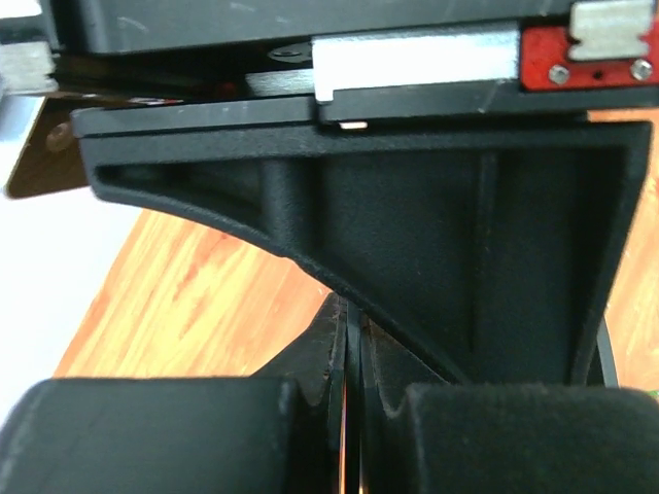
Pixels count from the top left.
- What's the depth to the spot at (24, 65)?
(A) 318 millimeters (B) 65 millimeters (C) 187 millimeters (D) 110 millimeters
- B
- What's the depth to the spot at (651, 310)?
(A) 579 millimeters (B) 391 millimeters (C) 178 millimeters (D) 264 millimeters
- D
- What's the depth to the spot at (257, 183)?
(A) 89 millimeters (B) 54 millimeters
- A
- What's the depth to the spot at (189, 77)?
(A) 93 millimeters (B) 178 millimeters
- A
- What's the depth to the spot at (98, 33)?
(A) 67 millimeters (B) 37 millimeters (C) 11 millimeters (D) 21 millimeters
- A
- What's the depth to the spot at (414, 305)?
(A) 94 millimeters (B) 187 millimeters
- A
